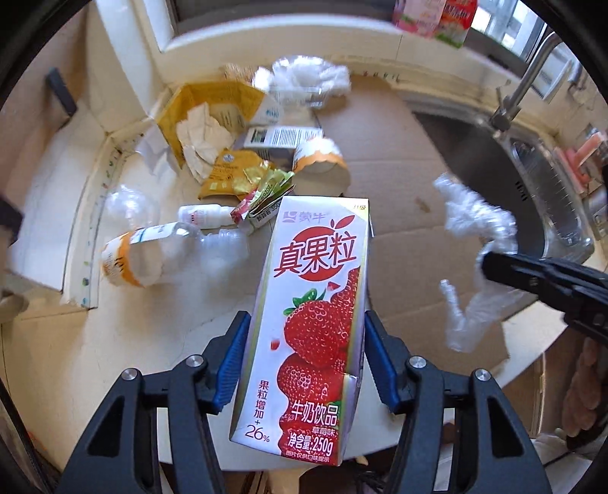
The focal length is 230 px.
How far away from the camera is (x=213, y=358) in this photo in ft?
0.257

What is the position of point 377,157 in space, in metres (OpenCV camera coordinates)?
(0.085, -0.113, 0.239)

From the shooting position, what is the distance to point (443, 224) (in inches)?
8.37

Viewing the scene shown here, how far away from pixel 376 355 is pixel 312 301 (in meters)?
0.036

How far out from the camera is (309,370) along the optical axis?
85 millimetres

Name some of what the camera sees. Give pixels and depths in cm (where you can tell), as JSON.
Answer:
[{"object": "wrap", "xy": [478, 227]}, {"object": "strawberry milk carton", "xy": [315, 288], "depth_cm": 10.2}, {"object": "paper cup", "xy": [323, 163], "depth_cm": 18.7}, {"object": "yellow box", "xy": [213, 106], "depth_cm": 22.0}, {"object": "clear bottle", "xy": [151, 254]}]

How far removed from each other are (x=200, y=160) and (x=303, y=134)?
113 mm

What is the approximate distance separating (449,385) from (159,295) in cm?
23.9

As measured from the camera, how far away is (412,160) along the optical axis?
239 mm

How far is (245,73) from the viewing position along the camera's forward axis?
0.266 meters

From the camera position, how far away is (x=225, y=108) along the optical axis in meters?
0.229

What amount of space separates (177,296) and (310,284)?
0.159m

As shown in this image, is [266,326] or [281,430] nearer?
[281,430]

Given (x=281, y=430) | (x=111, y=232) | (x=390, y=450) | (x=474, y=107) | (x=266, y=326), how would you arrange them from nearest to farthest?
(x=281, y=430) < (x=266, y=326) < (x=390, y=450) < (x=111, y=232) < (x=474, y=107)

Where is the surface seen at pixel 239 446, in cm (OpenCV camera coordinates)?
(-5.7, 17.2, 15.7)

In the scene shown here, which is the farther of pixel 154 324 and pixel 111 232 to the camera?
pixel 111 232

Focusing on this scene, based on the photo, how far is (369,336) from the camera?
9.7 cm

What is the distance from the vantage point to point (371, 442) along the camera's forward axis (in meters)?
0.157
